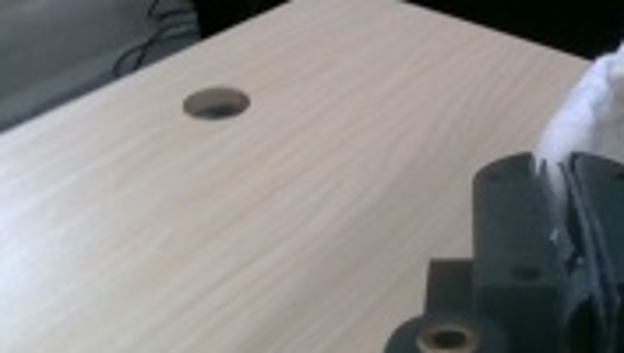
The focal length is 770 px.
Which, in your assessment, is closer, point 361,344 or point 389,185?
point 361,344

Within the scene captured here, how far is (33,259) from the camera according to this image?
0.482 m

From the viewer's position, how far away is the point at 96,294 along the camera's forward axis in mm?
456

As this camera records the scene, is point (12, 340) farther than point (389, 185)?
No

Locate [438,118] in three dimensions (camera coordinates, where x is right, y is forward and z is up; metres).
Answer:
(0.099, 0.589, 0.045)

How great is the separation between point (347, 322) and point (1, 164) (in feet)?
0.898

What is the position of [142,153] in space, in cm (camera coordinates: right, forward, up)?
(-11.2, 56.6, 1.6)

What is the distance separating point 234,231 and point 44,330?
0.116 metres

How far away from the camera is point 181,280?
0.460 meters

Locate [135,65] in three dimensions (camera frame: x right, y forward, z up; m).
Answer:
(-0.408, 1.973, 0.269)

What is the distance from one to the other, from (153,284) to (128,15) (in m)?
1.772

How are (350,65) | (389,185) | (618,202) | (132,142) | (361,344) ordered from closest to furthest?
1. (618,202)
2. (361,344)
3. (389,185)
4. (132,142)
5. (350,65)

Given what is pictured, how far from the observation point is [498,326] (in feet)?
0.235

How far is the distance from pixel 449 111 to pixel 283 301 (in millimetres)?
231

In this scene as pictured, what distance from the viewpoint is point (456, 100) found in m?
0.607

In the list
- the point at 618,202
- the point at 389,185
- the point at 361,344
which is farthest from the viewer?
the point at 389,185

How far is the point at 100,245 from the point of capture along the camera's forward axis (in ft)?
1.602

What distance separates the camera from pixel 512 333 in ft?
0.252

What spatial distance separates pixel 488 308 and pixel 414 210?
1.397 ft

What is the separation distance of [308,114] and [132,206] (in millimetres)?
150

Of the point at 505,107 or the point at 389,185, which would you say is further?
the point at 505,107

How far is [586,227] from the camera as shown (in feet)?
0.285

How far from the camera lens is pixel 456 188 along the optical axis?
1.695 ft
